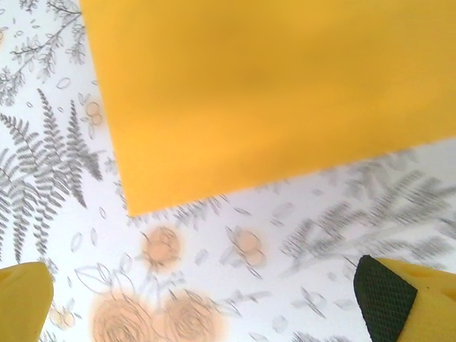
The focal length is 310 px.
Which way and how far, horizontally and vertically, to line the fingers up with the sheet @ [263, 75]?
2.7 centimeters to the right, then 4.5 centimeters up
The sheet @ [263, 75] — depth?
13.8 centimeters
